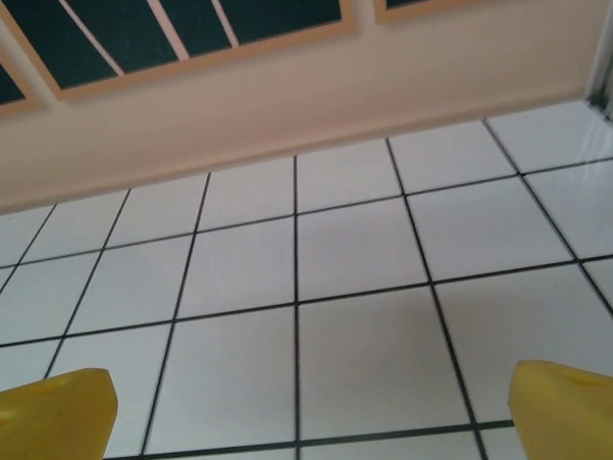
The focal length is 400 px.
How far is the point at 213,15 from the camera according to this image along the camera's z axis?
1.277 ft

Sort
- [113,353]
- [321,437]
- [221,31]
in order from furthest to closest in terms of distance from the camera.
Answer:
[221,31], [113,353], [321,437]

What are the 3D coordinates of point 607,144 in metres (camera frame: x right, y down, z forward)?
(0.264, -0.075, 0.356)

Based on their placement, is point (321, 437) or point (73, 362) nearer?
point (321, 437)

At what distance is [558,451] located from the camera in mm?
75

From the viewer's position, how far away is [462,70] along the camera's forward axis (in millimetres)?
432

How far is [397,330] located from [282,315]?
0.085 meters

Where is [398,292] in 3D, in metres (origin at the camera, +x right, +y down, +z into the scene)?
(0.067, 0.045, 0.292)

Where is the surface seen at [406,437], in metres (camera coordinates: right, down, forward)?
(0.056, 0.116, 0.223)

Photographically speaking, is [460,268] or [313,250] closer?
[460,268]

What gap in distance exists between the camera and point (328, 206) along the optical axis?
1.230 ft

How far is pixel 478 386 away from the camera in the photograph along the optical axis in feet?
0.769

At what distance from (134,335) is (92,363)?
37 mm

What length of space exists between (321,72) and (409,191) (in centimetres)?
16.5

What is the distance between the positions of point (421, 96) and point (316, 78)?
119 millimetres

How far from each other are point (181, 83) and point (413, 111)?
260 mm

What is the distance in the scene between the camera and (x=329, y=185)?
39.7 cm

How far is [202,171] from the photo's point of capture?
18.69 inches

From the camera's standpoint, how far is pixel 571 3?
1.281 ft

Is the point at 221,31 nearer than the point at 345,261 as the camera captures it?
No

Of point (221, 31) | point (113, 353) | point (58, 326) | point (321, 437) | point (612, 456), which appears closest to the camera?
point (612, 456)

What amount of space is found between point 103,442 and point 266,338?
0.667 feet

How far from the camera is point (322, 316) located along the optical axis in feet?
0.956
